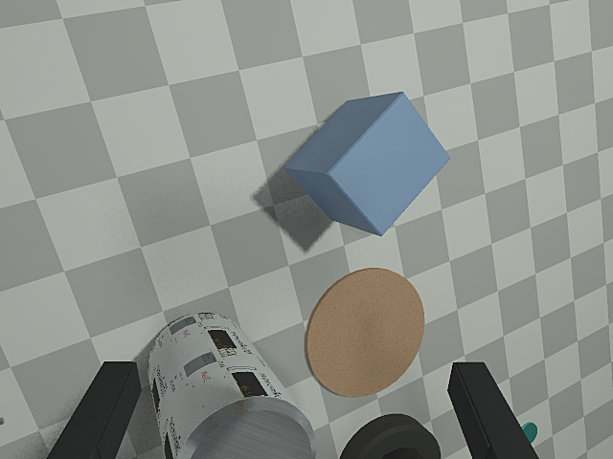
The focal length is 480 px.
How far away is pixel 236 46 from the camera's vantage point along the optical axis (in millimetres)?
295

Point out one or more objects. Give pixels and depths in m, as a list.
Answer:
- can (221, 396): 0.210 m
- coaster (365, 332): 0.363 m
- coin (530, 431): 0.460 m
- block (369, 162): 0.266 m

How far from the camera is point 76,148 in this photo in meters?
0.270

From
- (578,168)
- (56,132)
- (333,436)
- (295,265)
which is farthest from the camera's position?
(578,168)

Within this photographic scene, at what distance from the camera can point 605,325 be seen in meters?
0.481

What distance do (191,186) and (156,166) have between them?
0.93 inches

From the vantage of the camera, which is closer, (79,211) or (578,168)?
(79,211)

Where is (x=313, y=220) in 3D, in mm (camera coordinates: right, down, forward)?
(5, -6, 335)

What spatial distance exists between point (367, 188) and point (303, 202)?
71mm

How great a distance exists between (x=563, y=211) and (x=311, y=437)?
12.98 inches

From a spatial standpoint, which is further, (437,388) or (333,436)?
(437,388)

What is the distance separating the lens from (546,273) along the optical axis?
0.435 meters

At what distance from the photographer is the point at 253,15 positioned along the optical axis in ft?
0.971

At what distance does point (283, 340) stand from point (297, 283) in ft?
0.140

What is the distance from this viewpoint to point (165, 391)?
0.804ft

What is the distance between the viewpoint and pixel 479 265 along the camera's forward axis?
0.402 m

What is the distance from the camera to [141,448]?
31.4cm

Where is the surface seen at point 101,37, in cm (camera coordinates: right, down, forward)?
(-11.4, -10.7, 26.6)
